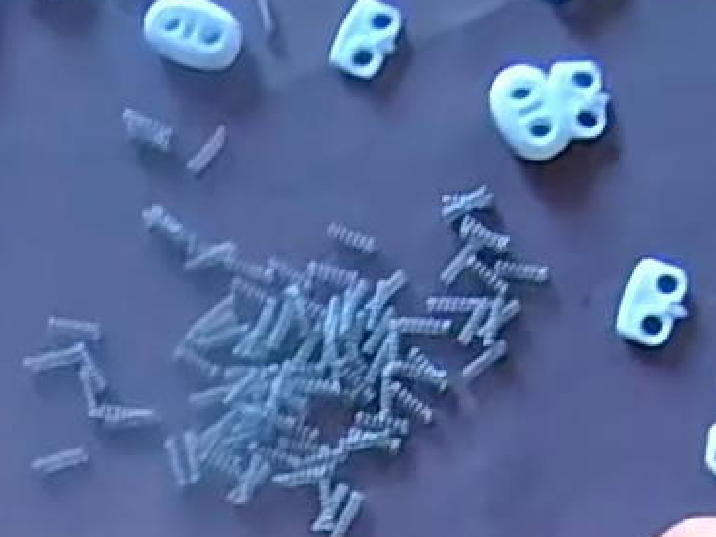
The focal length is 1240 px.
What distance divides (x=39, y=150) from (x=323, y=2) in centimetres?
7.5

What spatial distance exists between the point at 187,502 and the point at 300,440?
0.094 ft

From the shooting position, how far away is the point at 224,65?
1.003ft

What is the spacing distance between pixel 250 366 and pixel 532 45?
0.099 metres

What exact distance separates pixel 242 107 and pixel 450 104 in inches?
1.93

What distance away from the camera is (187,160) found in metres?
0.303

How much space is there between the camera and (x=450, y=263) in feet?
0.934

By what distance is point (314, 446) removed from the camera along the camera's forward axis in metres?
0.279

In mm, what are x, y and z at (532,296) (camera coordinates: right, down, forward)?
(40, 6, 280)

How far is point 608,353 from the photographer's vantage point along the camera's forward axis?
27.4 cm

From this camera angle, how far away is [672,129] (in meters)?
0.284

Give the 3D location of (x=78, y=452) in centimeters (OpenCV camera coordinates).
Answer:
(-6.2, 4.2, 29.1)

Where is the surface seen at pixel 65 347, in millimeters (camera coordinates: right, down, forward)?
(-65, 19, 296)

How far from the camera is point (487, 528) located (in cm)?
27.0

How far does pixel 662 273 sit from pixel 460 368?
1.99 inches

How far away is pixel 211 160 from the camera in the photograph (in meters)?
0.303

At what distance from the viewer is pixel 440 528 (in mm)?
271
